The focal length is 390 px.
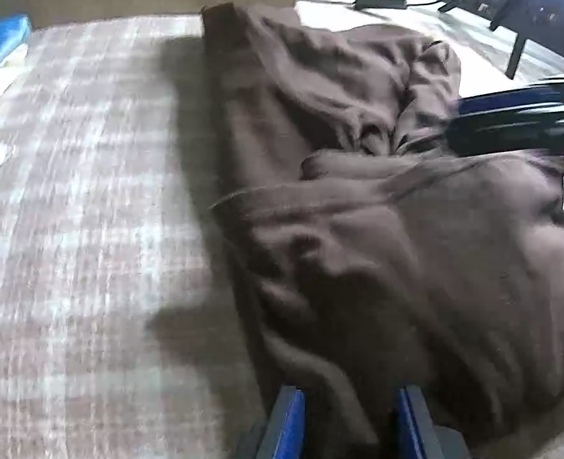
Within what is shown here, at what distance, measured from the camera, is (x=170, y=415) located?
0.151 metres

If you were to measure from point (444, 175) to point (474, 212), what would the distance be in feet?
0.076

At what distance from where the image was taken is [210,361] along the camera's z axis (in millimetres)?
169

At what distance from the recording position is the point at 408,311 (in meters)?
0.142

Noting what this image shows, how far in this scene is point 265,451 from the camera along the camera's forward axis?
8.2 cm

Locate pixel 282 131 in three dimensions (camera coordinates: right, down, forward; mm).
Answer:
(-1, -57, 223)

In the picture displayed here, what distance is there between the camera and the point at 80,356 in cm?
15.8

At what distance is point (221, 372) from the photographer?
0.166 m

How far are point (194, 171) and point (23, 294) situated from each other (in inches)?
4.79

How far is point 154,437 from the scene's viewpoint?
0.472ft

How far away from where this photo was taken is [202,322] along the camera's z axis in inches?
7.04

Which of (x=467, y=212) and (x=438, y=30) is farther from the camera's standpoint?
(x=438, y=30)

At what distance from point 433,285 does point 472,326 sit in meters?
0.024

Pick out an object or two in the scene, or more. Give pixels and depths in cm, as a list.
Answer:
- brown garment (394,244): 15.6 cm
- checked bedcover (59,308): 16.9 cm

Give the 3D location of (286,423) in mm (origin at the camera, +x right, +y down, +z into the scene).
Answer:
(0, 51, 94)

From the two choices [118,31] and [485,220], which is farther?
[118,31]

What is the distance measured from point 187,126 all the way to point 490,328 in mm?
219

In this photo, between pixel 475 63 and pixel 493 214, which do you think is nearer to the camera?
pixel 493 214
